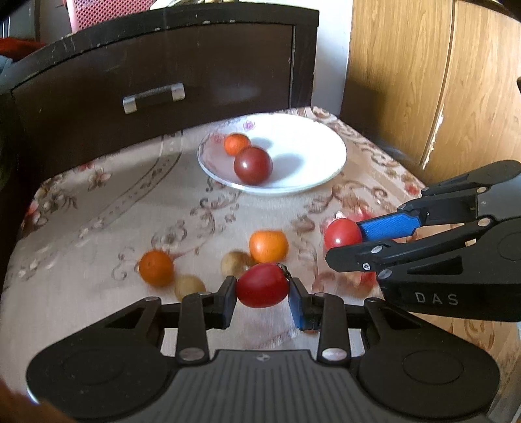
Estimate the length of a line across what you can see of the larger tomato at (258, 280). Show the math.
Actual size ≈ 2.7 cm
Edges: (251, 267), (271, 306)
Apparent size = √((271 − 251)² + (306 − 267)²) = 44 px
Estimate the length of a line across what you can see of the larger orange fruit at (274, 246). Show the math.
Actual size ≈ 3.3 cm
Edges: (249, 246), (288, 246)
Apparent size = 288 − 249 = 39 px
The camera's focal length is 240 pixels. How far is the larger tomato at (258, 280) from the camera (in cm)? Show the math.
Distance = focal length × actual size ÷ apparent size = 240 × 2.7 ÷ 44 = 14.7 cm
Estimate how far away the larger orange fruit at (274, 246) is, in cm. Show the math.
Distance = focal length × actual size ÷ apparent size = 240 × 3.3 ÷ 39 = 20.3 cm
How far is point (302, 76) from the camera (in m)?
0.362
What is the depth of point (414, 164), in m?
0.666
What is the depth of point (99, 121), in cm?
27.4
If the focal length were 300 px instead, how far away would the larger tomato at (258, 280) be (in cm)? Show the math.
Distance = focal length × actual size ÷ apparent size = 300 × 2.7 ÷ 44 = 18.4 cm
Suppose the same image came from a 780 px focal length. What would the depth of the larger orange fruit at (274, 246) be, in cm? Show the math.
Distance = focal length × actual size ÷ apparent size = 780 × 3.3 ÷ 39 = 66.0 cm
